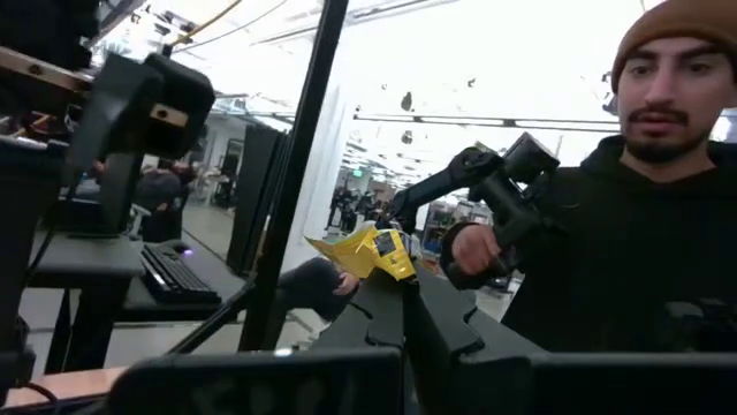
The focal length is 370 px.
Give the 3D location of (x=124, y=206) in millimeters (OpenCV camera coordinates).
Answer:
(-550, -9, 825)

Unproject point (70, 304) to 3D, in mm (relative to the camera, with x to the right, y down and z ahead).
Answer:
(-686, 214, 841)

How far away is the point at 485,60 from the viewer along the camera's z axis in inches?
167.50

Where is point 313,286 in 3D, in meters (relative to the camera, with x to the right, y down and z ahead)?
(-0.346, 0.449, 2.229)

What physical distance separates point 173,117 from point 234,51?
541.8 cm

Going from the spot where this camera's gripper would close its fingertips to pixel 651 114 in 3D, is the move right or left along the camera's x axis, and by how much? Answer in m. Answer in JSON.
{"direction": "right", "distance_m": 0.393}

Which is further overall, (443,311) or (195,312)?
(195,312)

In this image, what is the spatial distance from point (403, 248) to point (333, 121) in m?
4.652

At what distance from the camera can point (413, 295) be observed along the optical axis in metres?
0.085

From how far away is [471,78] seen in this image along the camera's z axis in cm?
435.8

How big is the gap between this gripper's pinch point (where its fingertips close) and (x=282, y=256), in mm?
626

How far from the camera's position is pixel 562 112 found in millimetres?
3986

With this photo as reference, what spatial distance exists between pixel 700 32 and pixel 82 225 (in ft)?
4.339

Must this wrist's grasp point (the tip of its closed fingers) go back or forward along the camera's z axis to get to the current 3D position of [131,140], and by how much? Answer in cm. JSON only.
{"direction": "forward", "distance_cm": 11.1}

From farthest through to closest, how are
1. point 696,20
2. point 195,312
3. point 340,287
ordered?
point 340,287 > point 195,312 > point 696,20

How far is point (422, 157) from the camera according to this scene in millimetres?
4695

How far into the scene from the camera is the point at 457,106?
4.454 m

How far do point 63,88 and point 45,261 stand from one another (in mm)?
781

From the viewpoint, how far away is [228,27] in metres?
4.860

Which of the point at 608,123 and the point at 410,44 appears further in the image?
the point at 410,44

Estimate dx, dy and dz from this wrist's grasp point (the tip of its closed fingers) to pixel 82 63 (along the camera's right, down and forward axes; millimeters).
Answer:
(-172, -101, 97)

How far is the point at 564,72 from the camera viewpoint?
154.27 inches

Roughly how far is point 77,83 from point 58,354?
0.917m

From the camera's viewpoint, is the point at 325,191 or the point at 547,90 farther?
the point at 325,191

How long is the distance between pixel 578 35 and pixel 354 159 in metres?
2.897

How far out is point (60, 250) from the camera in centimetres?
83.6

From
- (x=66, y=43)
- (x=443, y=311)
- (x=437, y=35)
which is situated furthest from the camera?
(x=437, y=35)
